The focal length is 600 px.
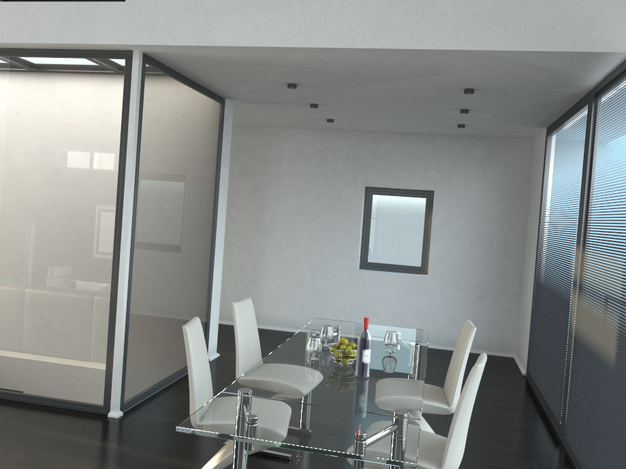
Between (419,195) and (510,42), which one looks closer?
(510,42)

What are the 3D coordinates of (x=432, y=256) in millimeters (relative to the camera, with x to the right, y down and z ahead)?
(1513, 285, 7671)

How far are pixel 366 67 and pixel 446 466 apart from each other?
9.17ft

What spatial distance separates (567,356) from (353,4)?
3075 millimetres

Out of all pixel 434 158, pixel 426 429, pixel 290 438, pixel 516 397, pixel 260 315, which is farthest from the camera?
pixel 260 315

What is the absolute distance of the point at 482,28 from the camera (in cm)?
374

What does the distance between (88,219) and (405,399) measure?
2.78 metres

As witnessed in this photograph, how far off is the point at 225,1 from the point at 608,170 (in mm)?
2812

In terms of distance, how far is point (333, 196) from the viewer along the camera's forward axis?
26.0ft

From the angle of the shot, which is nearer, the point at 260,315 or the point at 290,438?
the point at 290,438

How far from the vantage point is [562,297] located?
5062 mm

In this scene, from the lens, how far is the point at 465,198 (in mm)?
7569

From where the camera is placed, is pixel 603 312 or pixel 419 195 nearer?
pixel 603 312

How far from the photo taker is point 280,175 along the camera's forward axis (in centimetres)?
805

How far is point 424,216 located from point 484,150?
3.72ft

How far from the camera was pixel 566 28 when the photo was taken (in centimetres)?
364

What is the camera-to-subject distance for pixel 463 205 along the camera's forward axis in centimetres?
758

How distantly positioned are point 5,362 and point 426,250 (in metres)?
5.08

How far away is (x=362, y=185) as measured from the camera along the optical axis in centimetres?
783

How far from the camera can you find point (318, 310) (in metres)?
7.99

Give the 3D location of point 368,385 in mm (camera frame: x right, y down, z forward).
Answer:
(288, 789, 3160)

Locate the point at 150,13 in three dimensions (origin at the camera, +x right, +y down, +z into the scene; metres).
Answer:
(-1.14, -1.55, 4.20)

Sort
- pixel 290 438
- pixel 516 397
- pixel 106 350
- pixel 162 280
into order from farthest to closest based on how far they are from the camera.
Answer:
pixel 516 397 > pixel 162 280 > pixel 106 350 > pixel 290 438
